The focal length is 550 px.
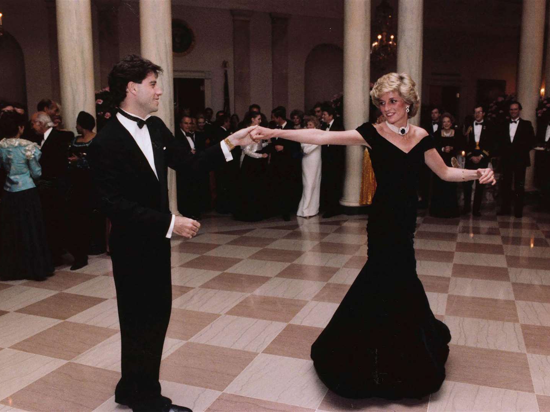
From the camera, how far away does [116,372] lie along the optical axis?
132 inches

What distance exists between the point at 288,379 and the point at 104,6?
1134cm

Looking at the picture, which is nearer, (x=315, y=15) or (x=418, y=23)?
(x=418, y=23)

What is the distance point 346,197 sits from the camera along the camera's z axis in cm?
891

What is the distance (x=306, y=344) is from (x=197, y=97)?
35.6 ft

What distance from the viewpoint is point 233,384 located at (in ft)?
10.3

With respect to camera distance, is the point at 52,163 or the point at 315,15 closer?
the point at 52,163

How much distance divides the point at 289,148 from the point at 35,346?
5.60 meters

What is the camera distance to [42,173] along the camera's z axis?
5.80 meters

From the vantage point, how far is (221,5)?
1349 centimetres

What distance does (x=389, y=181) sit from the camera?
303 cm

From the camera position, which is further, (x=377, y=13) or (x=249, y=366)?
(x=377, y=13)

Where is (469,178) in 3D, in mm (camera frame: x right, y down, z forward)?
(1132, -159, 3192)

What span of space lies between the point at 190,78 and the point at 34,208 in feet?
28.6

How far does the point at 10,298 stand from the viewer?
16.0 feet

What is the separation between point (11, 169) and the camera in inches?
210

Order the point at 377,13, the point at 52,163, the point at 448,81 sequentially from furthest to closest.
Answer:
the point at 448,81 > the point at 377,13 > the point at 52,163

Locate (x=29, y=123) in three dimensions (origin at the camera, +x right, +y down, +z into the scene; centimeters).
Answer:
(-275, -93, 616)

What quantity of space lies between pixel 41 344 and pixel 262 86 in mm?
11204

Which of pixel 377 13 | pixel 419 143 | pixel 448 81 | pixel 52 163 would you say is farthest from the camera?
pixel 448 81

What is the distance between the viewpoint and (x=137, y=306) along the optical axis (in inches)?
102

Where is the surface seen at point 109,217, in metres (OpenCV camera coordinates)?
(-0.73, 0.05, 2.42)

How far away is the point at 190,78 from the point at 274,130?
36.6 ft
